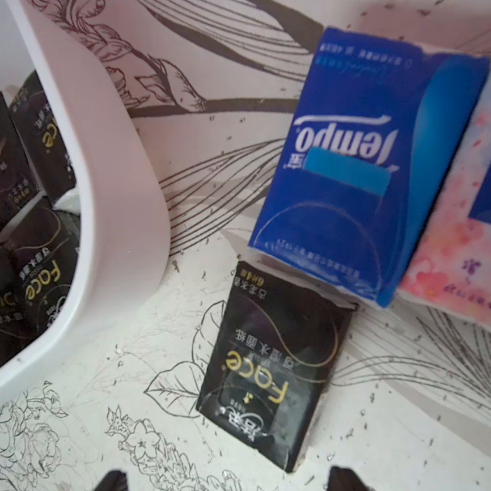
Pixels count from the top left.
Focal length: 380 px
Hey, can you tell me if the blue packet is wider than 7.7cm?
No
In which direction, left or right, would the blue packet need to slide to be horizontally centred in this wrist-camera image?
Left
